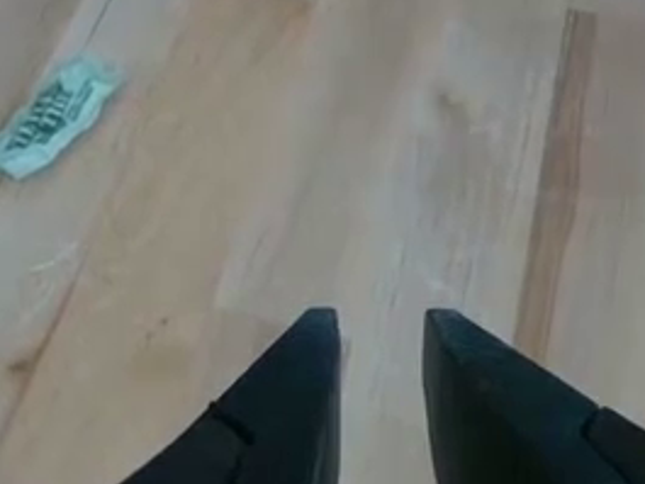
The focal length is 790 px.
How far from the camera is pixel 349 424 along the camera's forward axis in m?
0.22

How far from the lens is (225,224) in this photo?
0.25m

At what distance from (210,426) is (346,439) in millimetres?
148

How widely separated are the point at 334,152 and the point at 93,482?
0.399 ft

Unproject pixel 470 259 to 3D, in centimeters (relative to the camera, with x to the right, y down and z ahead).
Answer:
(4.4, 0.5, 23.4)

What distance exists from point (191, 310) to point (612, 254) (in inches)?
4.89

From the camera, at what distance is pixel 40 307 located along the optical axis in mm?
239

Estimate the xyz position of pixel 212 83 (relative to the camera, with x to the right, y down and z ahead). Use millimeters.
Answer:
(-38, -55, 273)

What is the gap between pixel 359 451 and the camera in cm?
21.2

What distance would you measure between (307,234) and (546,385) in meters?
0.16

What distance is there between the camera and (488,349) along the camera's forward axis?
0.303 ft

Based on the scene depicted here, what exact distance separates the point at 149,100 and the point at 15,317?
85 millimetres

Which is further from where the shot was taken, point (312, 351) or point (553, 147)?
point (553, 147)

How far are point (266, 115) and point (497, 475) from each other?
200mm

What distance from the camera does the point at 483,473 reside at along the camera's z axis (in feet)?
0.27

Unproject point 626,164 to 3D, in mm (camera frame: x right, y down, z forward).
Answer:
(94, -24, 244)

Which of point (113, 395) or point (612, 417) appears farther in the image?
point (113, 395)

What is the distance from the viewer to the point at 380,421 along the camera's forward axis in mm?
215

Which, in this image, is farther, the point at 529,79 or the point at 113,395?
the point at 529,79

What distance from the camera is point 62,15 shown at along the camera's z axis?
29.3 centimetres

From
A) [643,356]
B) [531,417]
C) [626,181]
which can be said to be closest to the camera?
[531,417]

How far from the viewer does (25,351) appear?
0.767 ft

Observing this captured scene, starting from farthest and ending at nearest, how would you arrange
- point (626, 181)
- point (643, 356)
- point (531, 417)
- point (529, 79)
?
point (529, 79)
point (626, 181)
point (643, 356)
point (531, 417)
